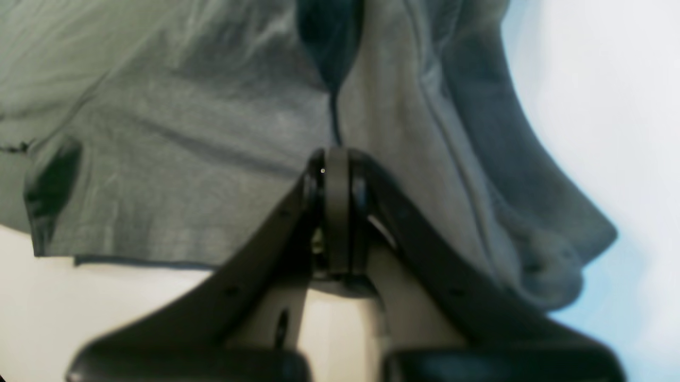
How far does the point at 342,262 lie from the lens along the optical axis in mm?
97

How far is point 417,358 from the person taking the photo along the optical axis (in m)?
0.038

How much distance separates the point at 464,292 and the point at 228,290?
0.154 ft

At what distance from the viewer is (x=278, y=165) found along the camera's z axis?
14.3cm

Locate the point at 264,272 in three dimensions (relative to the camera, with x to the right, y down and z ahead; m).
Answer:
(-0.016, 0.018, 0.062)

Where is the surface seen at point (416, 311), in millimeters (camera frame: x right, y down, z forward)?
(17, 28, 68)

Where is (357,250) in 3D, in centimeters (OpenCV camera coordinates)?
(0.6, 2.0, 9.7)

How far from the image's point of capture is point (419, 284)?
0.207ft

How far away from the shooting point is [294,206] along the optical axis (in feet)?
0.286

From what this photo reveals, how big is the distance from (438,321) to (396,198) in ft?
0.126

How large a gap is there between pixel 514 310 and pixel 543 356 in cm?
1.7

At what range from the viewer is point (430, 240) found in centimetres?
7.2

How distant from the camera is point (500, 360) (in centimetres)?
3.7

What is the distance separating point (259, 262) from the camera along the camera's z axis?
65 millimetres

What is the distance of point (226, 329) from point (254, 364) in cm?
1.5

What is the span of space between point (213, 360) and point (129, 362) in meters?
0.011

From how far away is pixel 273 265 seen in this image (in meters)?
0.066
